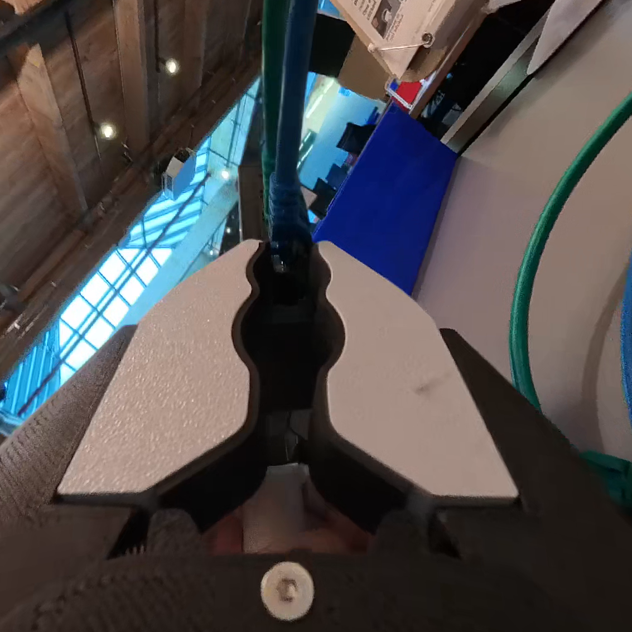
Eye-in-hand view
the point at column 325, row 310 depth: 0.102 metres
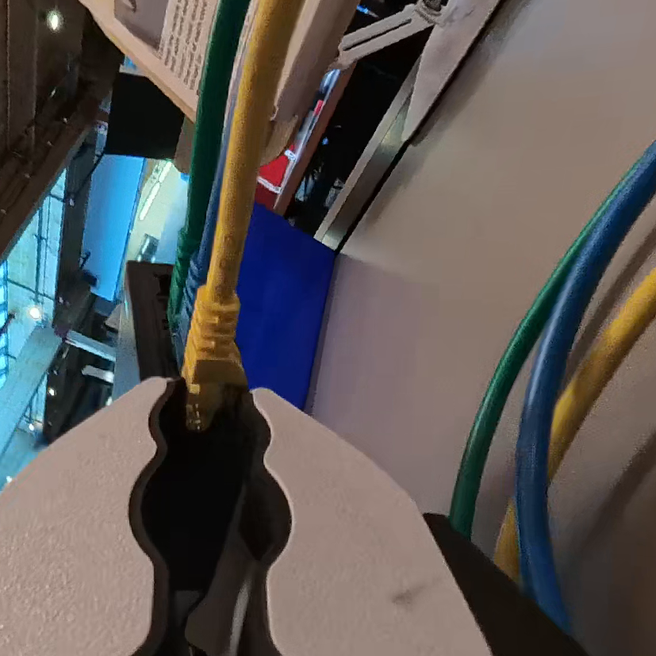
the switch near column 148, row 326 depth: 0.165 metres
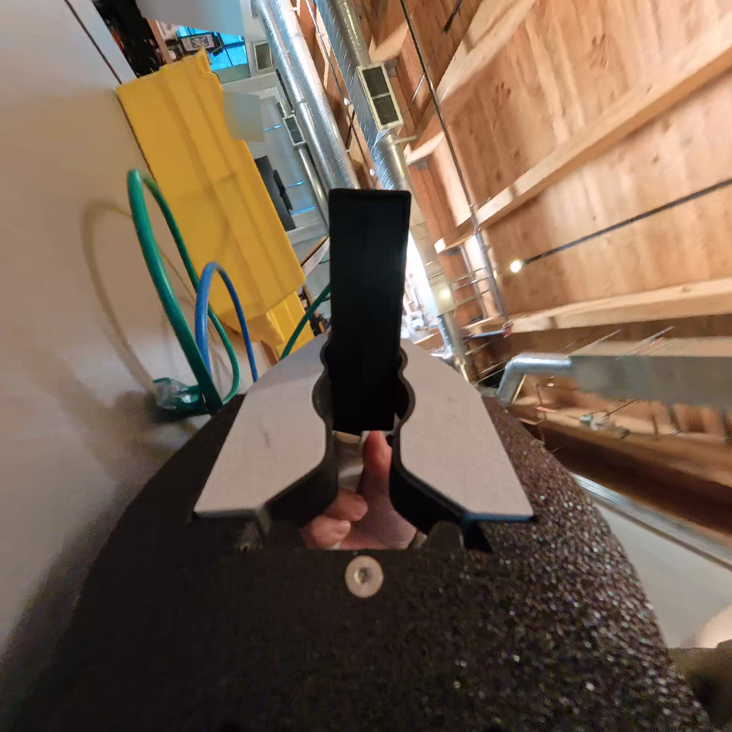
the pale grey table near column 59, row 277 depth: 0.108 metres
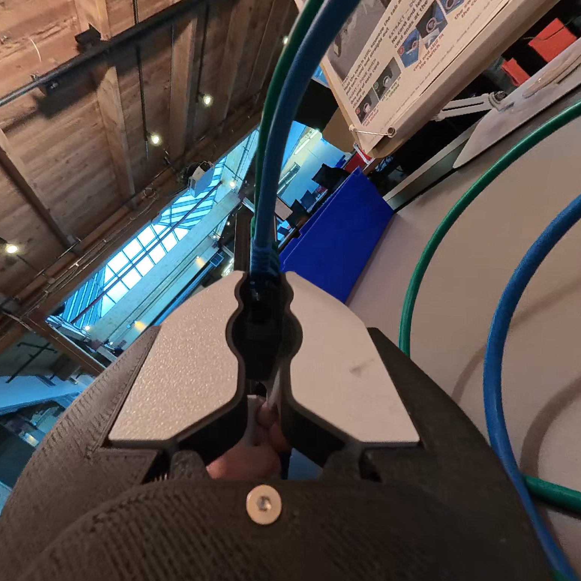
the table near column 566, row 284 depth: 0.168 metres
